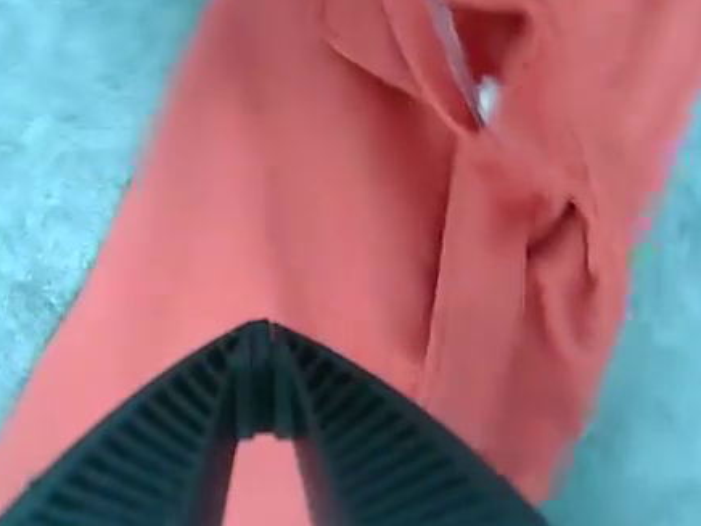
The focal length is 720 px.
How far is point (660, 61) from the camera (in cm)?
18.6
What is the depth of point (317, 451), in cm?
9.7
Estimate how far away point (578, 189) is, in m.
0.192
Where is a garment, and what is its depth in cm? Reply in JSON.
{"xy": [333, 185], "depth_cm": 20.2}
